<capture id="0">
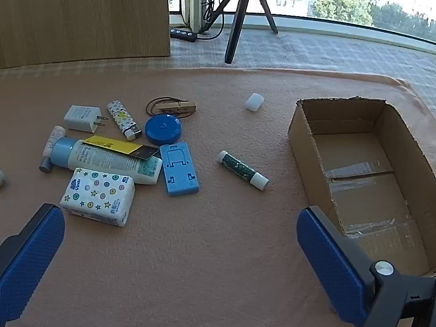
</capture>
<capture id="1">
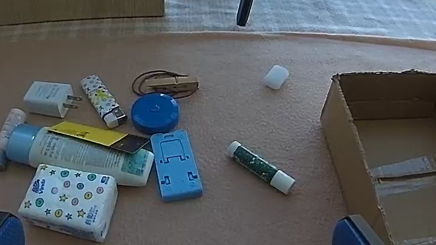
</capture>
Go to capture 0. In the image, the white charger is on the left.
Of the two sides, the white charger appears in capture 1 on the left.
